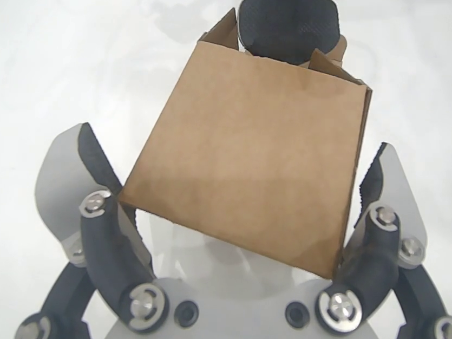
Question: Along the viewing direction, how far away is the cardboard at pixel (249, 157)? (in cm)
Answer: 10.0 cm

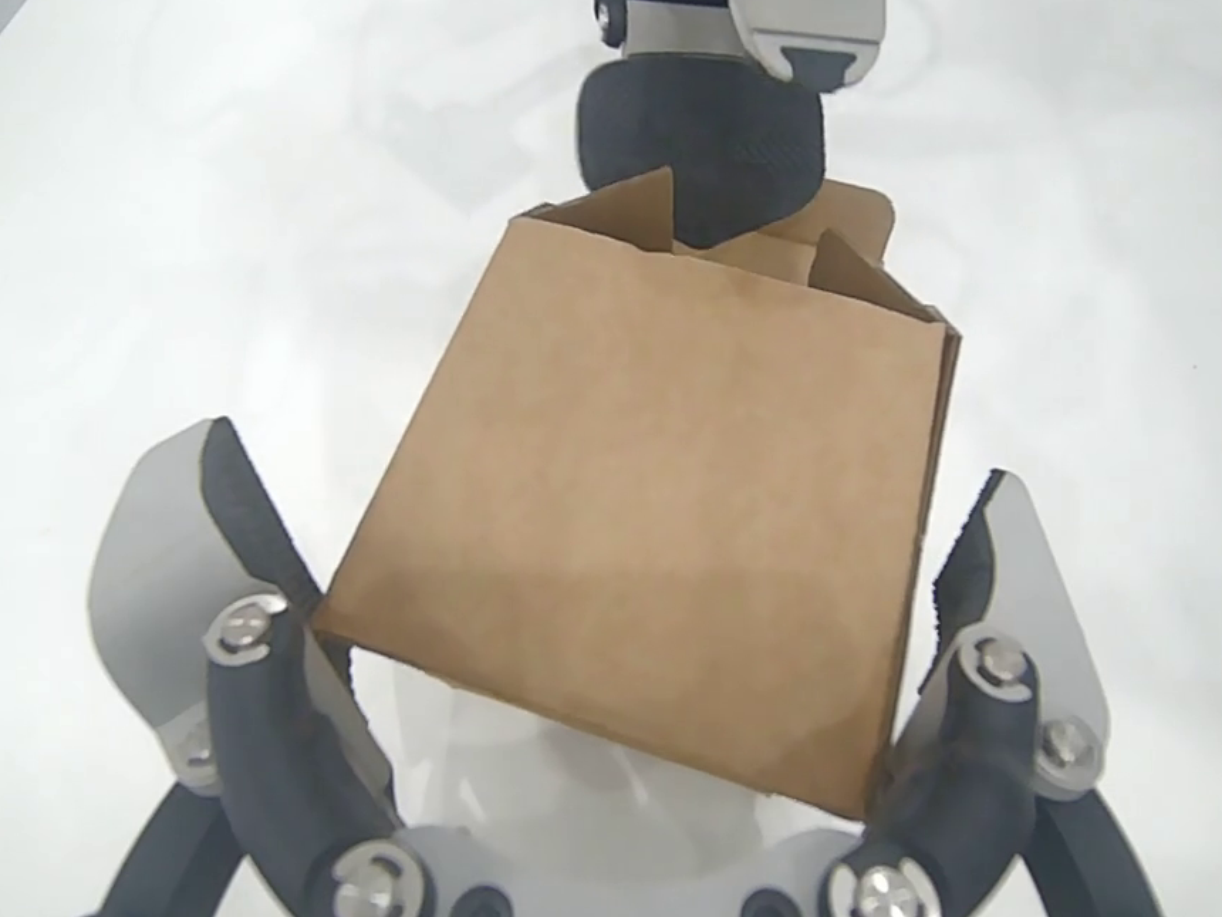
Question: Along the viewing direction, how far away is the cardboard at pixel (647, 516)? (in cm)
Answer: 10.0 cm

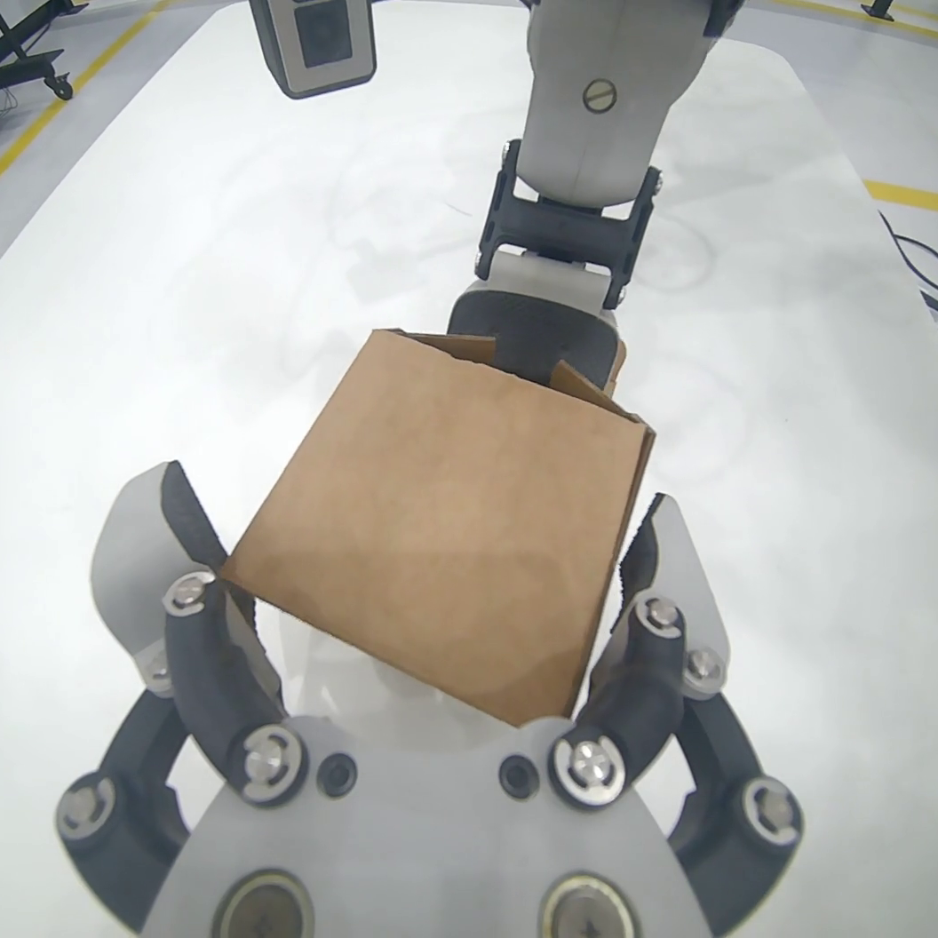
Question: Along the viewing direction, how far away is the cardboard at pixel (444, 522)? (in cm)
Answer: 9.7 cm

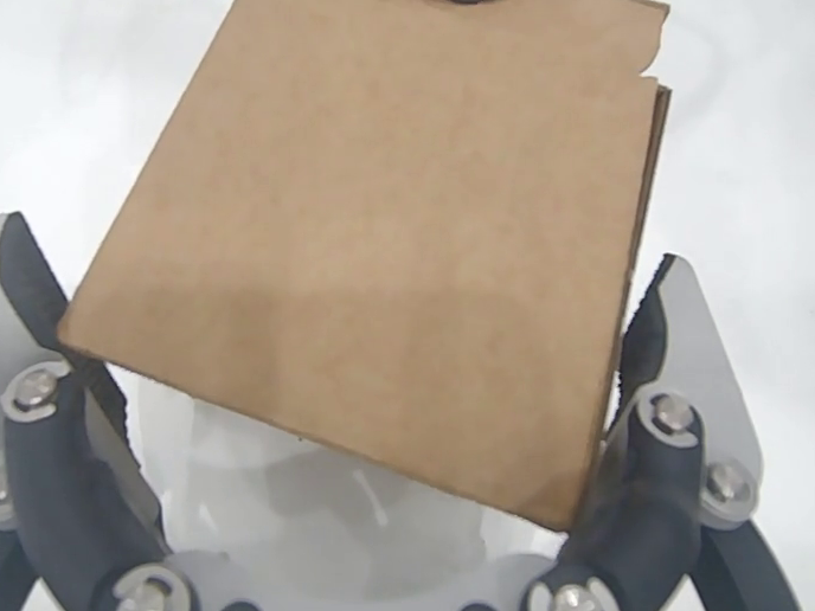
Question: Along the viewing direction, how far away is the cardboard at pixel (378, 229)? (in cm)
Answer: 9.3 cm

